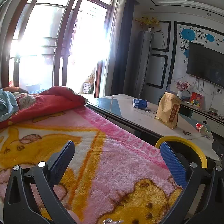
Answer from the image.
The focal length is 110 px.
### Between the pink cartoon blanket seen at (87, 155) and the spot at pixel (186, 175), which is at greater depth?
The pink cartoon blanket seen at (87, 155)

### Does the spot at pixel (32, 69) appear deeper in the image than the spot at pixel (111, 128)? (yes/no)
Yes

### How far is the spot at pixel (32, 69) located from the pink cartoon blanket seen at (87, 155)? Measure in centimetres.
Roughly 152.2 centimeters

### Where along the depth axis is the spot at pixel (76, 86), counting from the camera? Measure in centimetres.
Roughly 278.5 centimeters

